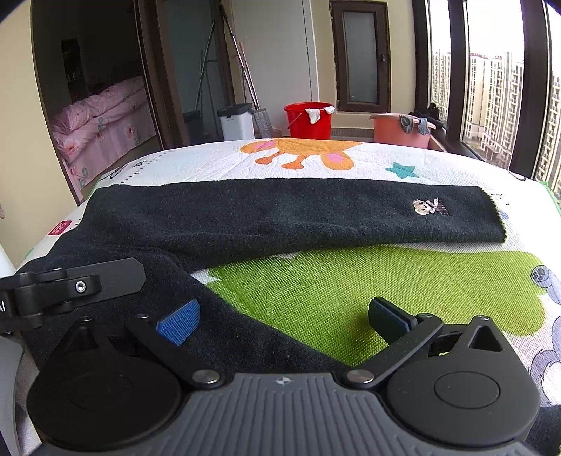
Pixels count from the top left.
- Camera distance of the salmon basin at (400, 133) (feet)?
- 4.1 ft
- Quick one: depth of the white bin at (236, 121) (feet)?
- 5.0 ft
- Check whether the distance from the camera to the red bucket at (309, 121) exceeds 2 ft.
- yes
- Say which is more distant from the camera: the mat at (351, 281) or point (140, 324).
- the mat at (351, 281)
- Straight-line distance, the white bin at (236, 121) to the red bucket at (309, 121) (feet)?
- 1.5 ft
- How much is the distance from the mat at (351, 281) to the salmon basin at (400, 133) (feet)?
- 4.5 ft
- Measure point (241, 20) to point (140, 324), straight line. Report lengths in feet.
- 7.5 ft
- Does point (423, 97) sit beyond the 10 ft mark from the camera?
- no
